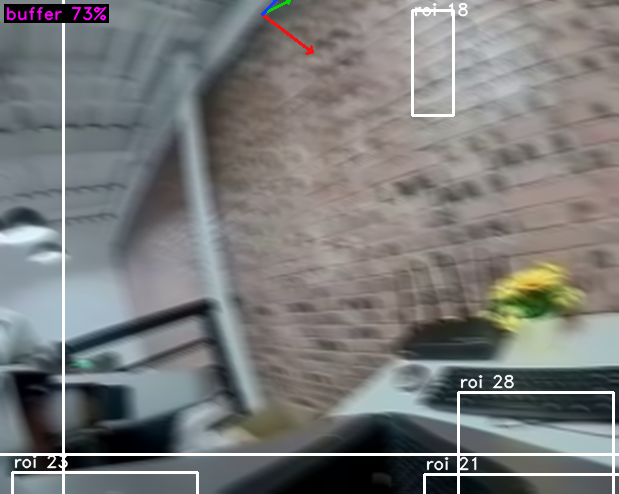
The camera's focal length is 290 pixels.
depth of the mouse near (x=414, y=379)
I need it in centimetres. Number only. 50.3
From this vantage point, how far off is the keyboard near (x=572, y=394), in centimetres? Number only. 26.2
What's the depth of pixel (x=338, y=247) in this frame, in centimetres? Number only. 111.3
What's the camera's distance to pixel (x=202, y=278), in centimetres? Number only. 218.0
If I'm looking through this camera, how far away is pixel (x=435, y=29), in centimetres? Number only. 71.7
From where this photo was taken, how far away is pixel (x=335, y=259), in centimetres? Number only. 113.5
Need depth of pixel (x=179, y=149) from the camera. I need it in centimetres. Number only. 225.7
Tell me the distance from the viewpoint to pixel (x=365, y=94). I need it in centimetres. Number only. 93.9
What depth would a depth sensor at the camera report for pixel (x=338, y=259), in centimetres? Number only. 112.0
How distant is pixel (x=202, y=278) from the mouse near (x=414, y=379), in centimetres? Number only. 196.0
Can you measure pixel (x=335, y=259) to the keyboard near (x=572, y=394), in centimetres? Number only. 92.5
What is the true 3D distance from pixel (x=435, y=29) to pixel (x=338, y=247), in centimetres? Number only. 82.5
